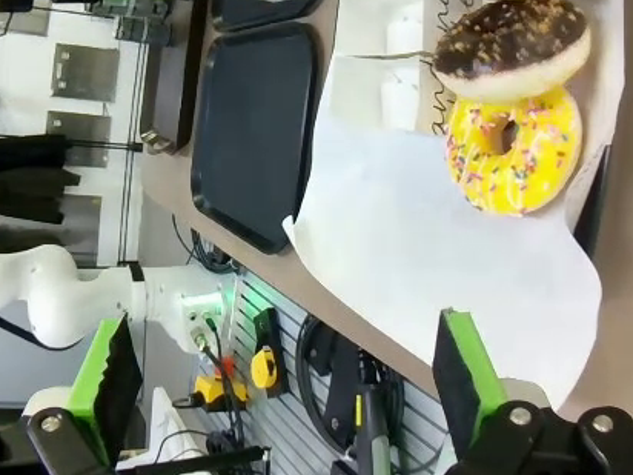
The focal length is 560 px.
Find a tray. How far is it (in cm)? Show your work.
Pixel: (251, 151)
Edge pixels: (243, 238), (264, 28)
Apparent span = √((264 - 243)² + (238 - 28)²) = 211 px
Actual span ≈ 27.0 cm
Distance from the camera = focal length × actual span / apparent span = 560 × 27.0 / 211 = 71.7 cm
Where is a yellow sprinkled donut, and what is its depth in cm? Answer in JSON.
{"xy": [513, 180], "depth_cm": 30.0}
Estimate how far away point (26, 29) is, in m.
3.436
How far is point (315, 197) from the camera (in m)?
0.505
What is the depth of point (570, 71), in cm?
25.4
